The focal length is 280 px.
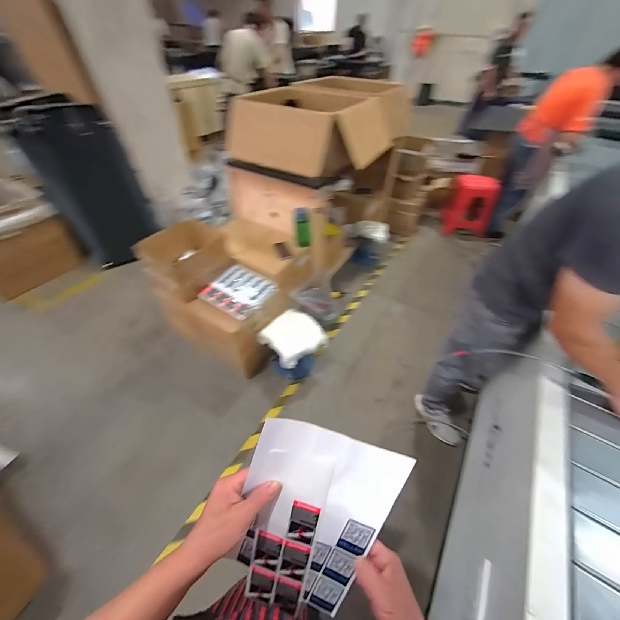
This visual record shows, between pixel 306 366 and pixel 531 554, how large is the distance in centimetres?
118.7

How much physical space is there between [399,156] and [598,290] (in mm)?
2379

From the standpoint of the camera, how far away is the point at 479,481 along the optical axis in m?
0.87

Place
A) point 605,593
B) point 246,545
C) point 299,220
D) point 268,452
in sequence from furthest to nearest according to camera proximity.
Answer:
point 299,220
point 605,593
point 246,545
point 268,452

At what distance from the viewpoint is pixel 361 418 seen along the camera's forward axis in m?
1.68

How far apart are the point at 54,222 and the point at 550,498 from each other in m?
3.10

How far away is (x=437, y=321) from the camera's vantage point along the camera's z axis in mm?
2062

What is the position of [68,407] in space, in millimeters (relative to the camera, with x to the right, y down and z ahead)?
(-1311, 530, 1499)

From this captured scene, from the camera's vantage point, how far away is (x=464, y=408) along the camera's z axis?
138.3cm

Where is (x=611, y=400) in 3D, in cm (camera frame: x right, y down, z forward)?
(79.2, 23.7, 72.5)

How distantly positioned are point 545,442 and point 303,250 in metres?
1.31

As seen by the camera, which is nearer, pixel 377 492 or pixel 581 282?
pixel 377 492

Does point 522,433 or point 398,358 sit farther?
point 398,358

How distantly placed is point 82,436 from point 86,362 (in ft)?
1.34

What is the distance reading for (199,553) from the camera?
0.29 m

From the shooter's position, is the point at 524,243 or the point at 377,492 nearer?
the point at 377,492

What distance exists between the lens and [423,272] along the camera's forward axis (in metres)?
2.33

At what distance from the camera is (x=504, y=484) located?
0.73 metres

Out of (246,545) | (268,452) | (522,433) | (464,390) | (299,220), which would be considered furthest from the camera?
(299,220)

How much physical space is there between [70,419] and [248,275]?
1.24 meters

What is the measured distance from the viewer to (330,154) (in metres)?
1.31

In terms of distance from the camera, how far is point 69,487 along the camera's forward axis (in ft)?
4.80

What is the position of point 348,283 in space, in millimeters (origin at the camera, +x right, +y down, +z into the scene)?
(313, -215, 2275)
